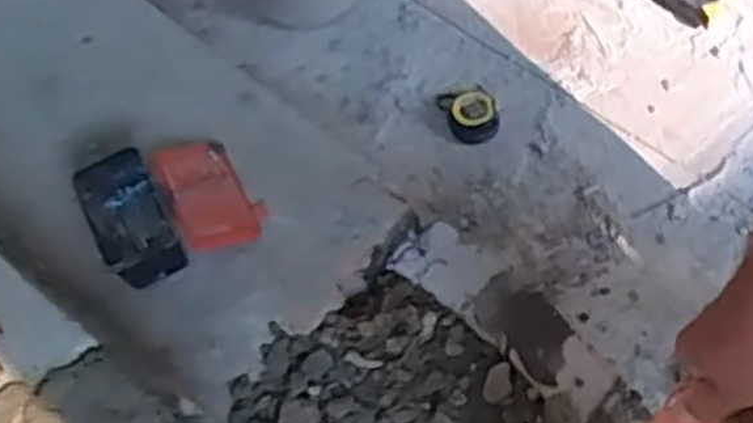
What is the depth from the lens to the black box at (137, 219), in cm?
101.6
